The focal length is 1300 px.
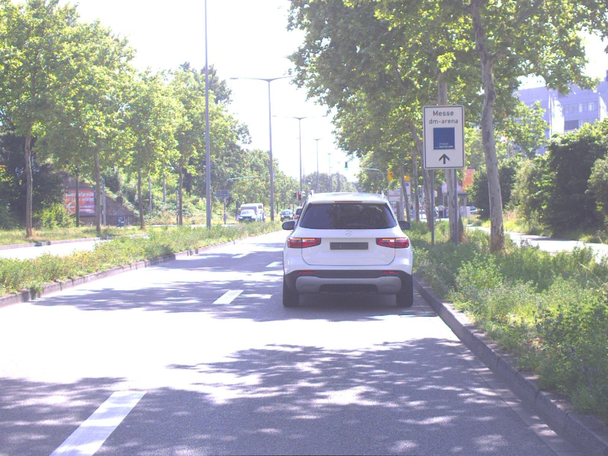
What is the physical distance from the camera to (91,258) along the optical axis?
2611 cm

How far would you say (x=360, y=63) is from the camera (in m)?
39.4

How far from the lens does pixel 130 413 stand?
9233mm

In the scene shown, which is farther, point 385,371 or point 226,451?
point 385,371

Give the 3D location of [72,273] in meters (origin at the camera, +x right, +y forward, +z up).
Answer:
(-4.06, 22.76, -0.79)

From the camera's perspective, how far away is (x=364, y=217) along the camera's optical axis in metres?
17.2

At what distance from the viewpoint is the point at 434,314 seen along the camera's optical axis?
1721 cm

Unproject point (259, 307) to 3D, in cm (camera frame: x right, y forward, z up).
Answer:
(-62, 1818, -110)

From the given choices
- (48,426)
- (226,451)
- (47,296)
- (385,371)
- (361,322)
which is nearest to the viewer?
(226,451)

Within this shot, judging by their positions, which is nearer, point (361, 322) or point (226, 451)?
point (226, 451)

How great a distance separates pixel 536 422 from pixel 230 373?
3266 mm

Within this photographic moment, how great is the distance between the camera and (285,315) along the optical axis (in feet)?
55.5

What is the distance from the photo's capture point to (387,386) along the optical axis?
10.6 meters

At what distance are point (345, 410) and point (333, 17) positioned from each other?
102 ft

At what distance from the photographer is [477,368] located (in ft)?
38.0

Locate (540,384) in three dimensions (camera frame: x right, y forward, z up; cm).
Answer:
(177, 974, -116)

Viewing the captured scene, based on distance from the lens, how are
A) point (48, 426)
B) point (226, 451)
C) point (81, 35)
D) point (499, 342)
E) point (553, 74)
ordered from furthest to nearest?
point (81, 35), point (553, 74), point (499, 342), point (48, 426), point (226, 451)

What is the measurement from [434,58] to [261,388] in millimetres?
30232

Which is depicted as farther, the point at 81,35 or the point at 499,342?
the point at 81,35

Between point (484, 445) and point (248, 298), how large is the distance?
11.8 m

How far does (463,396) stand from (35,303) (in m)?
10.1

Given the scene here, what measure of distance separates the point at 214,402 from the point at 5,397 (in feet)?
5.31

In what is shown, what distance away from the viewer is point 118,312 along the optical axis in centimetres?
1722
